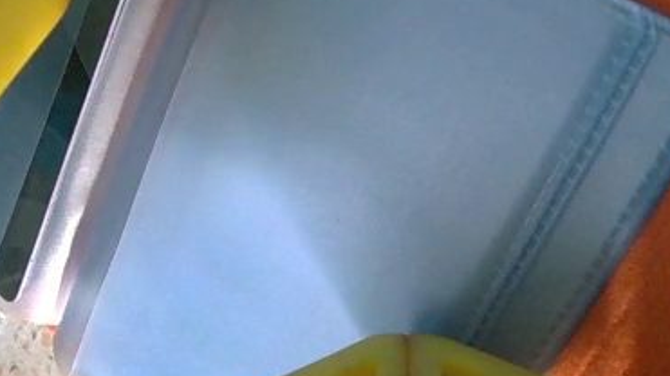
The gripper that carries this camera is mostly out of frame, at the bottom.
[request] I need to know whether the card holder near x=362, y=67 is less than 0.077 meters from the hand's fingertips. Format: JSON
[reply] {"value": true}
